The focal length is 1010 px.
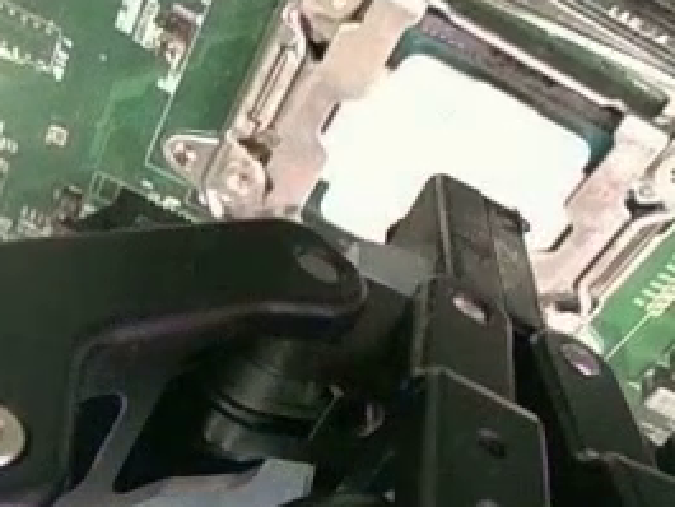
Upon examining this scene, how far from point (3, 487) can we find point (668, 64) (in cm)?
14.2

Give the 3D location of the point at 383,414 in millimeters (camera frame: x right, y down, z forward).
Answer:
(5, 16, 103)

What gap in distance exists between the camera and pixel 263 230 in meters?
0.112

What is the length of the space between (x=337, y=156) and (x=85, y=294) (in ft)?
0.361

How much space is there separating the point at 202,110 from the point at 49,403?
13.4 cm

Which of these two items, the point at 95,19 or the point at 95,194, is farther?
the point at 95,194

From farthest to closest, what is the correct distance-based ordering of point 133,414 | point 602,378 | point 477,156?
point 477,156, point 602,378, point 133,414

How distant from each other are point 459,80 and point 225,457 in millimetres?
95

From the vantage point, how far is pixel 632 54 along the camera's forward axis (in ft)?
0.573

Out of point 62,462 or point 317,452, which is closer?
point 62,462

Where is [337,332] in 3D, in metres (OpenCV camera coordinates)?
(0.000, 0.008, 0.108)

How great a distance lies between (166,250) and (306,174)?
0.328 ft

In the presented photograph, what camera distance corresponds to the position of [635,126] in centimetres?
17.9

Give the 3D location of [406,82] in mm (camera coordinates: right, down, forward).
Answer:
(13, -30, 181)

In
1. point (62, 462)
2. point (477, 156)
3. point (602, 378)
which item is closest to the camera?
point (62, 462)

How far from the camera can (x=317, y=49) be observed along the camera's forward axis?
0.185m

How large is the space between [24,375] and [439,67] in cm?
11.7

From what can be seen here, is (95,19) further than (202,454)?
Yes

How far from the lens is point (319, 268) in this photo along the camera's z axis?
0.363 ft

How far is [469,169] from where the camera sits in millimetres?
190

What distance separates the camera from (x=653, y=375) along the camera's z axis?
22.0cm

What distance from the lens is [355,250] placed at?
0.429 feet

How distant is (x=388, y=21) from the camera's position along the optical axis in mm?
176
